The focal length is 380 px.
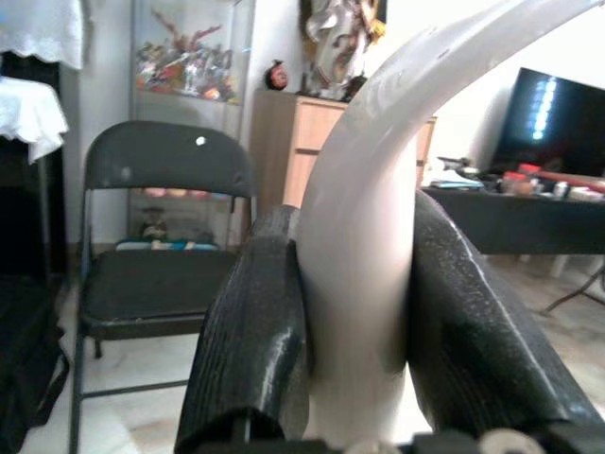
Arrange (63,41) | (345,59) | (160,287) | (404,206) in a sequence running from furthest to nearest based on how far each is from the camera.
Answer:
(345,59) > (63,41) > (160,287) > (404,206)

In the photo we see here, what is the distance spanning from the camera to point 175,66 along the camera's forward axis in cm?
129.1

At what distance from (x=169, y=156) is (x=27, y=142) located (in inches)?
12.86

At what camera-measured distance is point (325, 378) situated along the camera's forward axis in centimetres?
7.2

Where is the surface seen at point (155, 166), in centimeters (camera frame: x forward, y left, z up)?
(93.5, 37.9, 13.7)

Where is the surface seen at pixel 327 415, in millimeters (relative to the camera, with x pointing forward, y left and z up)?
(75, -4, -39)

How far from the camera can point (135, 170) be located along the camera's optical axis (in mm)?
915

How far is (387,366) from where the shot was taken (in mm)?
70

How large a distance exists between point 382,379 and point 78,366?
95.5 centimetres

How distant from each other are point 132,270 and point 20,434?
1.407 feet

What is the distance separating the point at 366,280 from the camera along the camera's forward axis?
6.3 centimetres

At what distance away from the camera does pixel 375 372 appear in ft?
0.230

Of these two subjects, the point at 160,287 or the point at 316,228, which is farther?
the point at 160,287

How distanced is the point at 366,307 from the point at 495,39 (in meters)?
0.047

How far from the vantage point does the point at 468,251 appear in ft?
0.213

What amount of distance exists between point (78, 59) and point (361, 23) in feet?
3.276

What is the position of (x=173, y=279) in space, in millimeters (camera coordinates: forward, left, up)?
(875, 312, -135)

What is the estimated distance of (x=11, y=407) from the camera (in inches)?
31.23

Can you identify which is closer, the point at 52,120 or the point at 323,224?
the point at 323,224

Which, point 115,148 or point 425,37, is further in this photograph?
point 115,148

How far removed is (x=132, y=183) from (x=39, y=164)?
1.090ft

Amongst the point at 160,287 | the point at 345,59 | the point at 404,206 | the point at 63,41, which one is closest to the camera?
the point at 404,206

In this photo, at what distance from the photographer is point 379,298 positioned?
0.064 m
